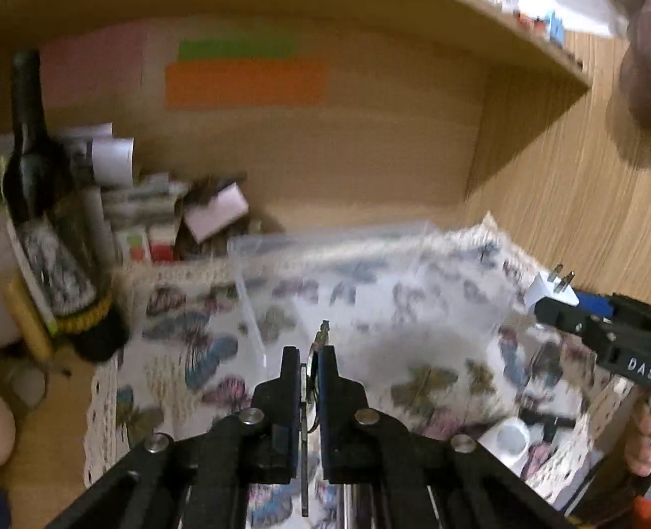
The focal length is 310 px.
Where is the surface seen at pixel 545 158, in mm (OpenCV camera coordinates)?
(349, -171, 377)

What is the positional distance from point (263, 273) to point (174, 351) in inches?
6.08

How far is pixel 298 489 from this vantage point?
17.2 centimetres

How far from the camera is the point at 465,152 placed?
1.687 feet

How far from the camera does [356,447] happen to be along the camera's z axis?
6.6cm

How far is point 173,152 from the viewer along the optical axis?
34.1 cm

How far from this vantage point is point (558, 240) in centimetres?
38.1

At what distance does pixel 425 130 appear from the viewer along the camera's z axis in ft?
1.51

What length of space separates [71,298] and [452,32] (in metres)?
0.48

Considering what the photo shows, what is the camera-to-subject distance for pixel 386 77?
389 mm

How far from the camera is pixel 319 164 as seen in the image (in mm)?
433

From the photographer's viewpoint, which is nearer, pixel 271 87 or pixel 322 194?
pixel 271 87

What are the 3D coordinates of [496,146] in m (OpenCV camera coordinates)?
(0.309, -0.215, 0.465)

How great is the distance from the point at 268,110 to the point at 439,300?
328 millimetres

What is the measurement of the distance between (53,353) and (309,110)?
0.44m

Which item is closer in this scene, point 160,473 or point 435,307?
point 160,473

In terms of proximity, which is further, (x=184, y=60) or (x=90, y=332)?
(x=184, y=60)

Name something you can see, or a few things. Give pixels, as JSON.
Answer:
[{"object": "keys", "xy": [307, 404]}]
